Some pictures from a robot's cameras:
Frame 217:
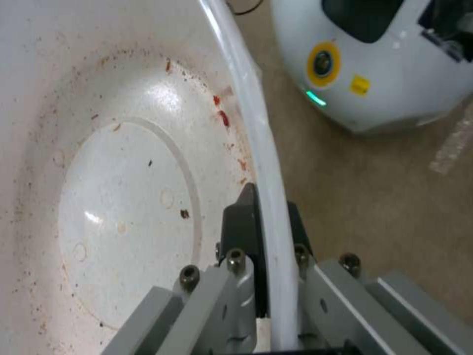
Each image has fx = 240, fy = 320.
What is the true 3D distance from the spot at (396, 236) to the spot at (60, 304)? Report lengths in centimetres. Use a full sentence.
The vector from the spot at (396, 236) to the spot at (60, 304) has a length of 82.3 cm.
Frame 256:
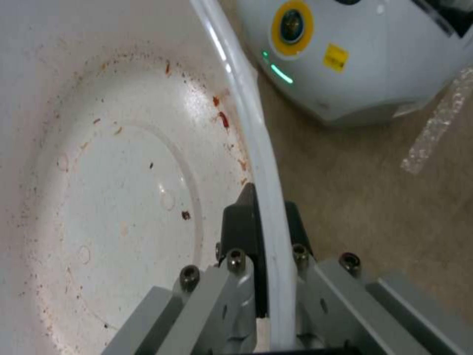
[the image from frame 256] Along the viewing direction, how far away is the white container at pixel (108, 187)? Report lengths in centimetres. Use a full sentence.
Relative to the camera, the white container at pixel (108, 187) sits at a depth of 20.3 cm.
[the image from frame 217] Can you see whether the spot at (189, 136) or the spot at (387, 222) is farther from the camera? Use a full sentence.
Between the spot at (189, 136) and the spot at (387, 222), the one lying at greater depth is the spot at (387, 222).
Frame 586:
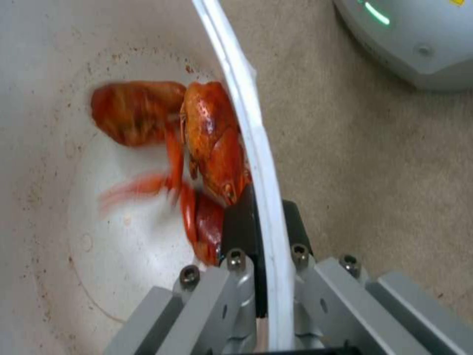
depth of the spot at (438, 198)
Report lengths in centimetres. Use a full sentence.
Measured from the camera, the spot at (438, 198) is 57.5 cm away.
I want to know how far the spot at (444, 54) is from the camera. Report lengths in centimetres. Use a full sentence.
The spot at (444, 54) lies at roughly 44.2 cm from the camera.
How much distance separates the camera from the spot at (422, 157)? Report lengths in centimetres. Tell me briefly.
The scene depth at the spot at (422, 157) is 58.9 cm.
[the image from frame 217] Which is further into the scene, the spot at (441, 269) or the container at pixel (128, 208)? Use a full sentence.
Of the spot at (441, 269) and the container at pixel (128, 208), the one sitting further away is the spot at (441, 269).
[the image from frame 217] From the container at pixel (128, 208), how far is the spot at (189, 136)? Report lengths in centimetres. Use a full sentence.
The actual distance between the container at pixel (128, 208) and the spot at (189, 136) is close to 6.9 cm.
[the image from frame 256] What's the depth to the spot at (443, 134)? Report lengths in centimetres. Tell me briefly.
The depth of the spot at (443, 134) is 60.1 cm.
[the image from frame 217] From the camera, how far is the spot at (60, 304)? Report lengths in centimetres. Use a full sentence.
From where the picture was taken, the spot at (60, 304) is about 20.0 cm away.
